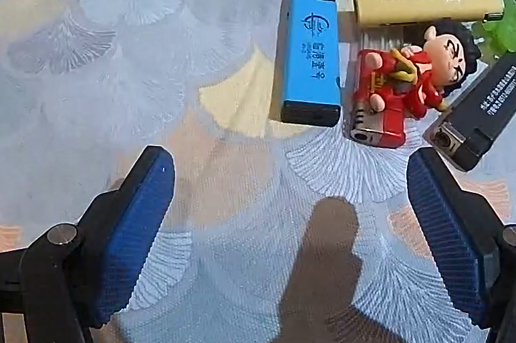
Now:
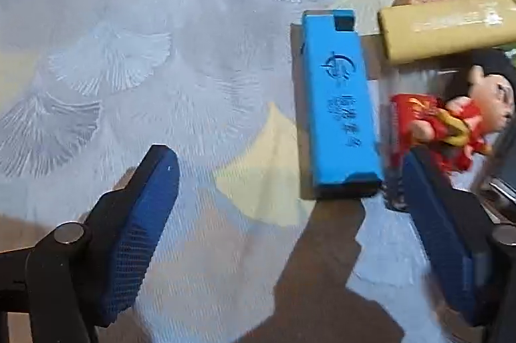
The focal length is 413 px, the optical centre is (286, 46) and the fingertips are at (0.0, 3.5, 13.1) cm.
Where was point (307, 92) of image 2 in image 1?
[287, 40]
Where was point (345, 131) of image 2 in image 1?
[312, 67]
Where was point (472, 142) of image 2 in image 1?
[424, 88]
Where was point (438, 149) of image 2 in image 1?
[389, 84]
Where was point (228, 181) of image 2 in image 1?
[210, 97]
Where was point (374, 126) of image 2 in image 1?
[341, 73]
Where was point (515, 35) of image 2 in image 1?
[473, 12]
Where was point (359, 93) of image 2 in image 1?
[329, 43]
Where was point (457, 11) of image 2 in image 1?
out of view
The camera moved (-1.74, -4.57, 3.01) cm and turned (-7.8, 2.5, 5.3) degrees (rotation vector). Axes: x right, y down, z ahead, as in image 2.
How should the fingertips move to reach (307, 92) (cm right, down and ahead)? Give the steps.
Same point in image 1: (287, 40)
Lens distortion: small
Corrected for the turn = (287, 40) rotated by (7.8, -2.5, -5.3) degrees = (266, -16)
Shift in y = -16 - 92 = -108 px
Pixels from centre = -16 - 46 = -62 px
Depth = (focal length * move down - pixels from centre * move ahead) / shift = (413 * (-4.57) - (-62) * 3.01) / (-108) = (-1887.41 - (-186.62)) / (-108) = -1700.79 / (-108) = 15.7 cm
Right of the camera = (x - centre x) * depth / focal length = (307 - 286) * 15.7 / 413 = 0.8 cm
Down from the camera = (y - centre y) * depth / focal length = (92 - 46) * 15.7 / 413 = 1.7 cm
From the fingertips = (right, down, depth) - fingertips = (0.8, 1.7, 15.7) - (0.0, 3.5, 13.1) = (0.8, -1.8, 2.6) cm
Between the fingers? no
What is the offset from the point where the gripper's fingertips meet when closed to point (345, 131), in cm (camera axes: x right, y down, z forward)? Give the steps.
Same point in image 1: (312, 67)
Lens distortion: small
Corrected for the turn = (312, 67) rotated by (7.8, -2.5, -5.3) degrees = (293, 9)
Shift in y = 9 - 131 = -122 px
Pixels from centre = 9 - 46 = -37 px
Depth = (focal length * move down - pixels from centre * move ahead) / shift = (413 * (-4.57) - (-37) * 3.01) / (-122) = (-1887.41 - (-111.37)) / (-122) = -1776.04 / (-122) = 14.6 cm
Right of the camera = (x - centre x) * depth / focal length = (345 - 286) * 14.6 / 413 = 2.1 cm
Down from the camera = (y - centre y) * depth / focal length = (131 - 46) * 14.6 / 413 = 3.0 cm
From the fingertips = (right, down, depth) - fingertips = (2.1, 3.0, 14.6) - (0.0, 3.5, 13.1) = (2.1, -0.5, 1.5) cm
Between the fingers? no
